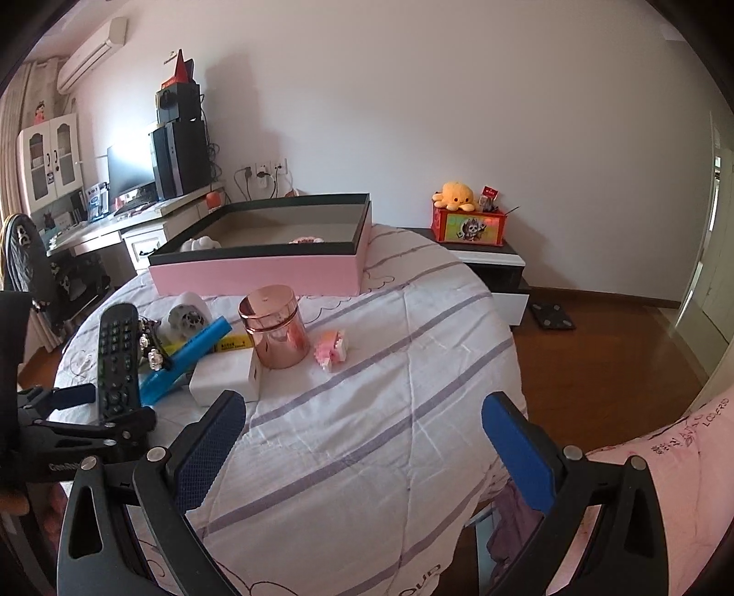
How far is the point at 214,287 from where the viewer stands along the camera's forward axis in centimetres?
30.3

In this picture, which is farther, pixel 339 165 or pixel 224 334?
pixel 339 165

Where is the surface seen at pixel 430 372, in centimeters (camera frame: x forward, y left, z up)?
(19.9, -5.0, -4.3)

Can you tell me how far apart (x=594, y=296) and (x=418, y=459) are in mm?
2110

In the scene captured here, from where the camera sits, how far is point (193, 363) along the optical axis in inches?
7.46

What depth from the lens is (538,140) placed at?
1.031m

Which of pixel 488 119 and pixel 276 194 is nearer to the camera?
pixel 488 119

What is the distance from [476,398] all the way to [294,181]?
140.0cm

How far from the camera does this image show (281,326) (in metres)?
0.196

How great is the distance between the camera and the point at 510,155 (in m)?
1.112

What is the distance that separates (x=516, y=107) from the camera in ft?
3.140

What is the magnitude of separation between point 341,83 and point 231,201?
0.850 meters

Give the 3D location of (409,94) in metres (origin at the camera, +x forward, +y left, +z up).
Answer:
(1.007, -0.224, 1.021)

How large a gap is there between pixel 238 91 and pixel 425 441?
1.621 metres

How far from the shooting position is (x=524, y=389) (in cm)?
101.5

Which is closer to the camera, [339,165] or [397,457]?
[397,457]

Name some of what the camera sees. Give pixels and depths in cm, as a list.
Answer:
- small pink brick toy [330,351]: 20.5 cm

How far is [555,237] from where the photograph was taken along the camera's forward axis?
1.320 meters
